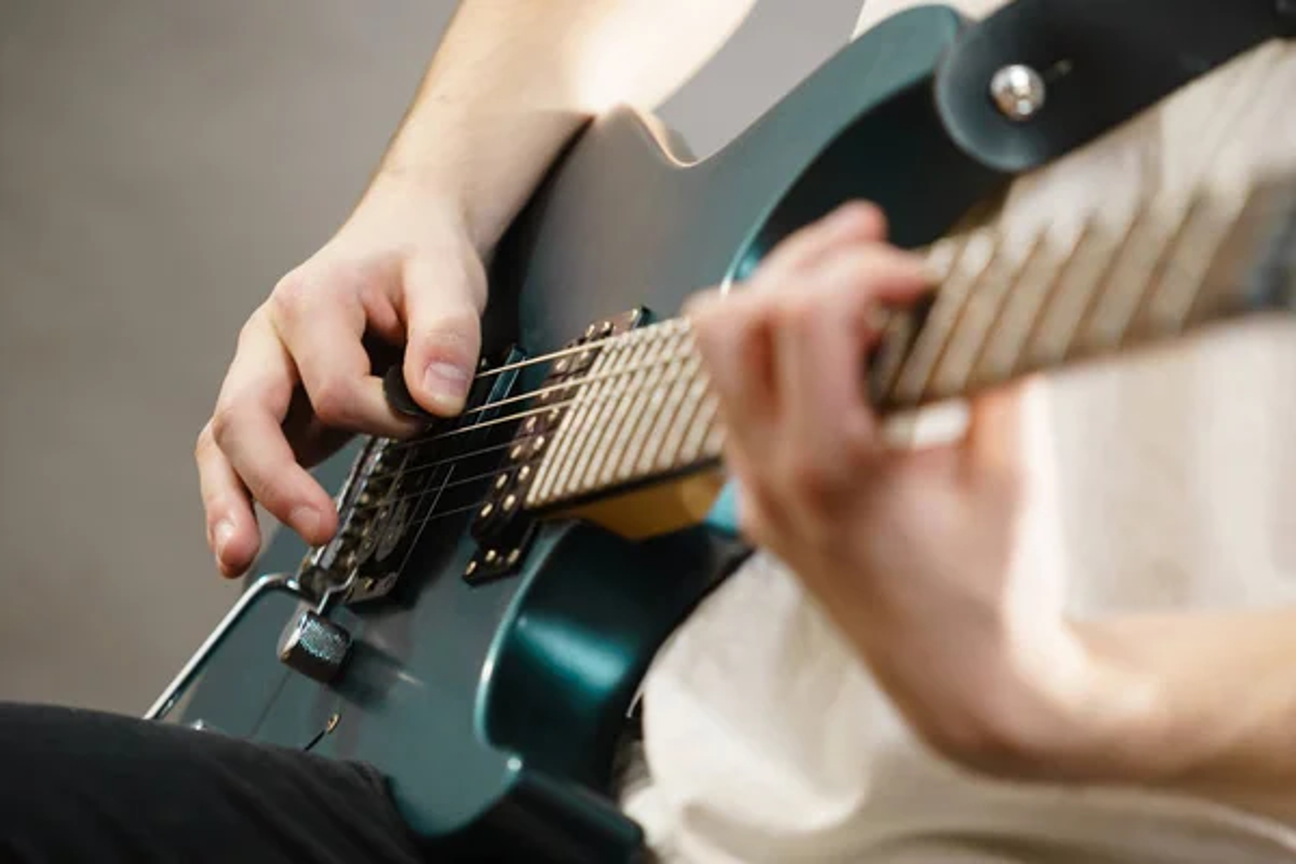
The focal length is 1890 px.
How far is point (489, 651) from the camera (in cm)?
69.2
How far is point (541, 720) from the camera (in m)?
0.68
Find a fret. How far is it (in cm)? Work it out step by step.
Position in the image: (942, 318)
Opposite edges: (901, 402), (983, 232)
Span in the image = √((983 - 901)² + (402 - 232)²) = 189 px
True span ≈ 5.0 cm
Depth = focal length × true span / span in the image = 1890 × 5.0 / 189 = 50.0 cm
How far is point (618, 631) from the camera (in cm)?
69.7
